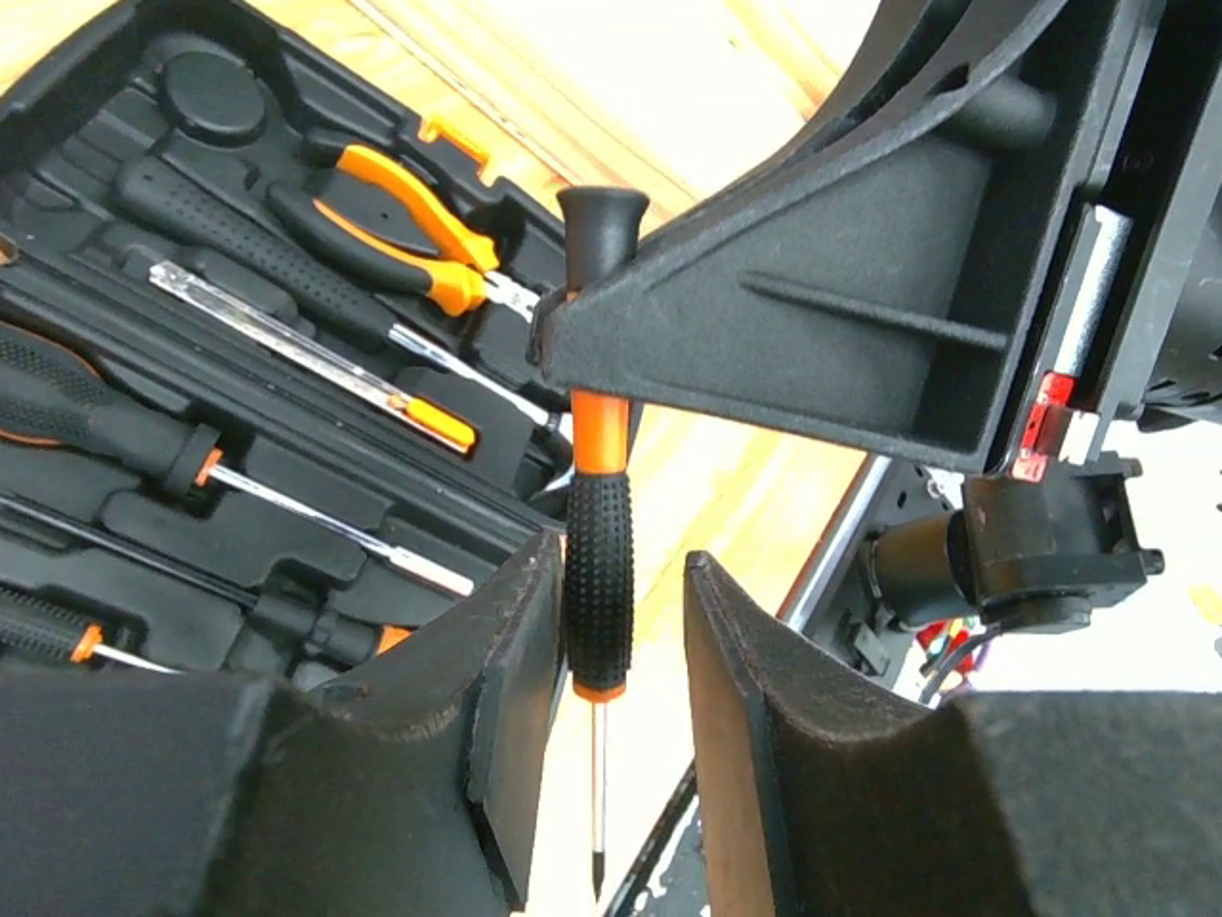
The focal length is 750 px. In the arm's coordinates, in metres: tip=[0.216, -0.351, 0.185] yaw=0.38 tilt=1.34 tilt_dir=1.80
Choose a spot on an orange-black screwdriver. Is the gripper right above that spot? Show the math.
Orange-black screwdriver: pixel (600, 214)
Going straight down, the gripper lands at: (619, 558)
Error right in the picture: about -0.033 m
Error up in the picture: about 0.040 m
Picture right, in the arm's axes = (cos(yaw), sin(yaw)) = (cos(0.38), sin(0.38)) = (0.929, 0.371)
Picture up, in the arm's axes = (-sin(yaw), cos(yaw)) = (-0.371, 0.929)
Move = error right * picture right + error up * picture up = -0.033 * (0.929, 0.371) + 0.040 * (-0.371, 0.929) = (-0.045, 0.025) m
Target = tip + move = (0.216, -0.351) + (-0.045, 0.025) = (0.171, -0.326) m
Length of the move = sqrt((-0.045)^2 + 0.025^2) = 0.051 m
Lined up (within 0.02 m)? 0.051 >= 0.02, so no
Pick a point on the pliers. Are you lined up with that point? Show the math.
Pliers: pixel (464, 281)
Going straight down, the gripper lands at: (619, 558)
Error right in the picture: about 0.006 m (as if seen from straight overhead; perspective puts the point's pixel left of the landing spot)
Error up in the picture: about 0.157 m
Picture right, in the arm's axes = (cos(yaw), sin(yaw)) = (cos(0.38), sin(0.38)) = (0.929, 0.371)
Picture up, in the arm's axes = (-sin(yaw), cos(yaw)) = (-0.371, 0.929)
Move = error right * picture right + error up * picture up = 0.006 * (0.929, 0.371) + 0.157 * (-0.371, 0.929) = (-0.053, 0.148) m
Target = tip + move = (0.216, -0.351) + (-0.053, 0.148) = (0.163, -0.203) m
Length of the move = sqrt((-0.053)^2 + 0.148^2) = 0.157 m
Lined up (within 0.02 m)? 0.157 >= 0.02, so no
